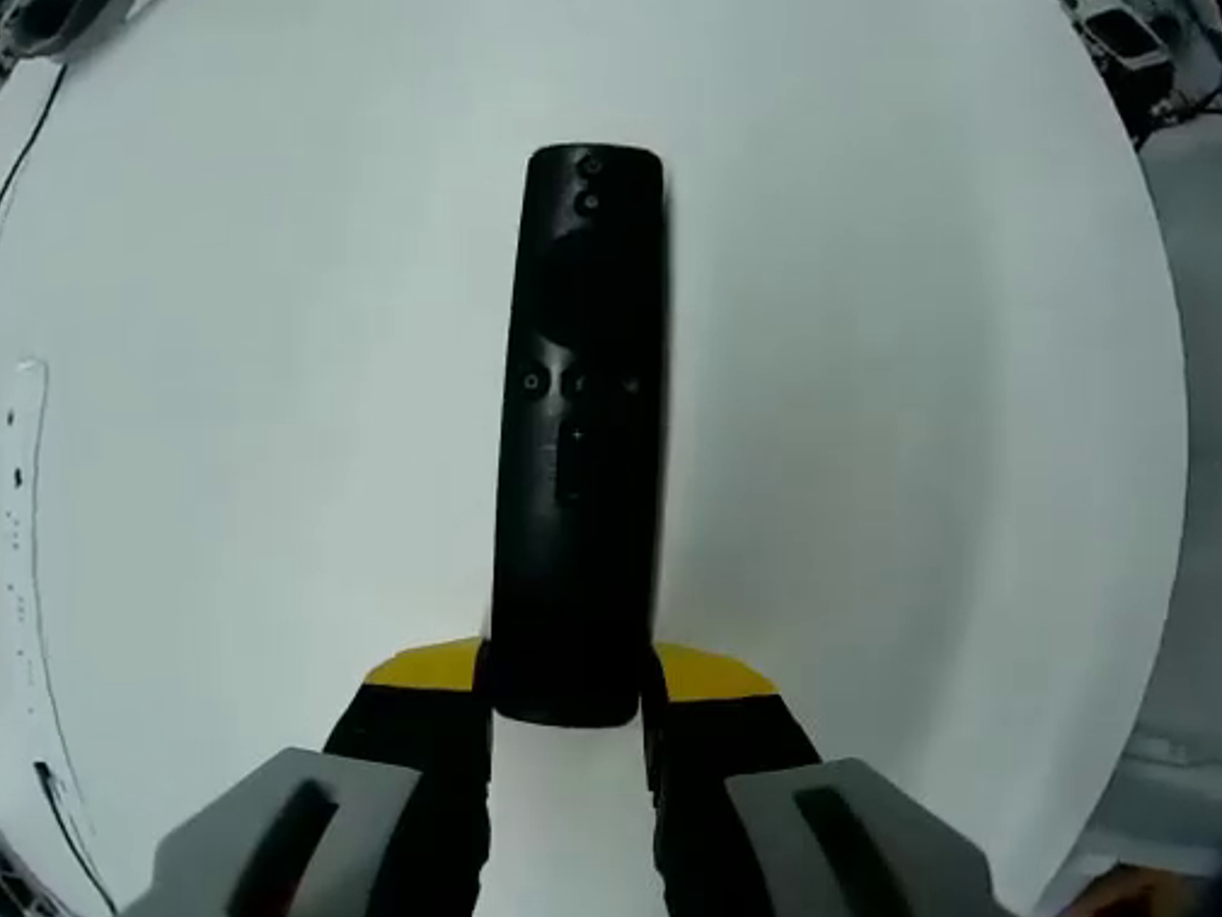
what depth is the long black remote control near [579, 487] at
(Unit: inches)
Estimated at 4.2 inches.
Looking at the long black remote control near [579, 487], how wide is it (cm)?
Best guess: 3.5 centimeters.
